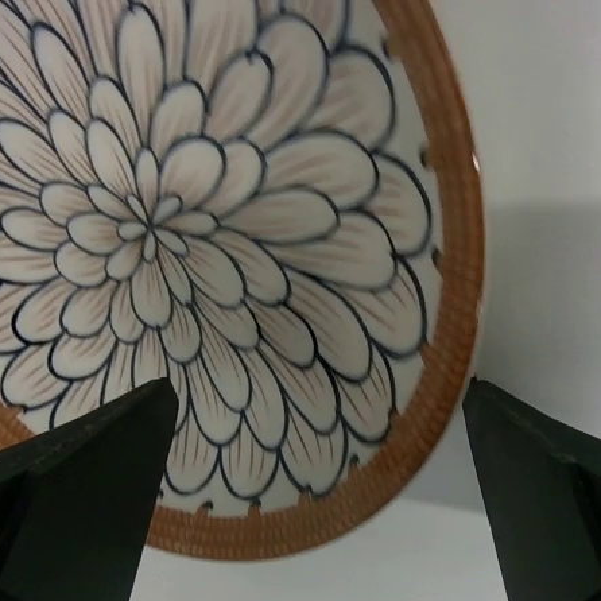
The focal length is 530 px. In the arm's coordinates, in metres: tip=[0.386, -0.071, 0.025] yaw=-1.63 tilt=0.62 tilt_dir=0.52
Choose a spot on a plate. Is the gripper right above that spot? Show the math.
Plate: at (217, 196)
Spot straight below the gripper: (322, 383)
Error right in the picture ≈ -0.032 m
Error up in the picture ≈ 0.051 m
Picture right, in the arm's axes = (cos(yaw), sin(yaw)) = (cos(-1.63), sin(-1.63)) = (-0.059, -0.998)
Picture up, in the arm's axes = (-sin(yaw), cos(yaw)) = (0.998, -0.059)
Move = error right × picture right + error up × picture up = -0.032 × (-0.059, -0.998) + 0.051 × (0.998, -0.059) = (0.053, 0.029) m
New position = tip + move = (0.386, -0.071) + (0.053, 0.029) = (0.439, -0.042) m
Length of the move = √(0.053² + 0.029²) = 0.060 m
Lined up (within 0.02 m)? 0.060 ≥ 0.02, so no
